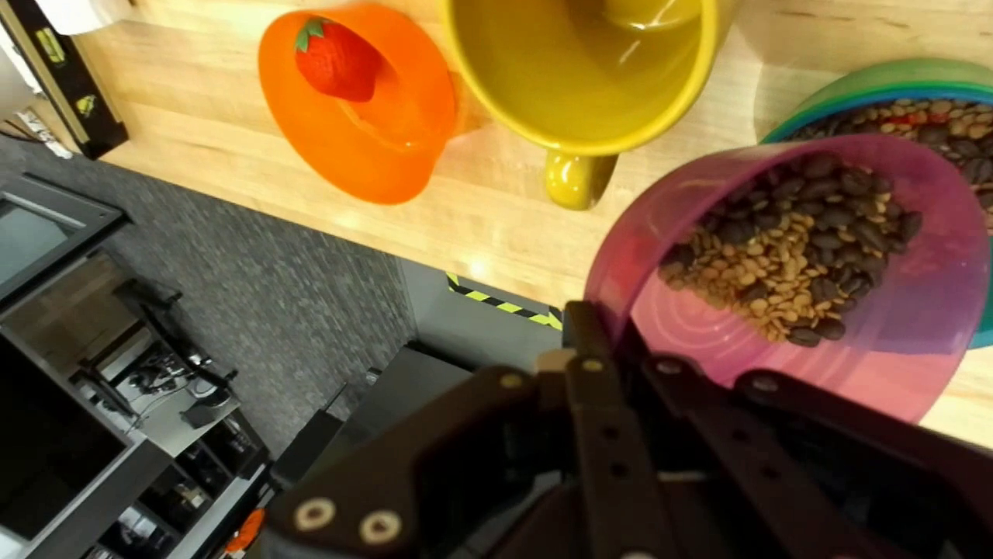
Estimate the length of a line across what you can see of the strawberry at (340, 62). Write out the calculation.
Physical span ≈ 4.6 cm
Endpoints: (295, 46), (378, 75)
Span in the image = √((378 - 295)² + (75 - 46)²) = 88 px
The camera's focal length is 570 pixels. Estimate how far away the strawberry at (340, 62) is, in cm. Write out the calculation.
Distance from the camera = focal length × physical span / span in the image = 570 × 4.6 / 88 = 29.8 cm
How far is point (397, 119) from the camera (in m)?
0.361
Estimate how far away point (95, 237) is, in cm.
345.4
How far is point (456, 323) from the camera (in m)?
2.601
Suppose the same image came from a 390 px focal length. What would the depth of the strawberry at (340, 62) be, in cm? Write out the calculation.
Distance from the camera = focal length × physical span / span in the image = 390 × 4.6 / 88 = 20.4 cm
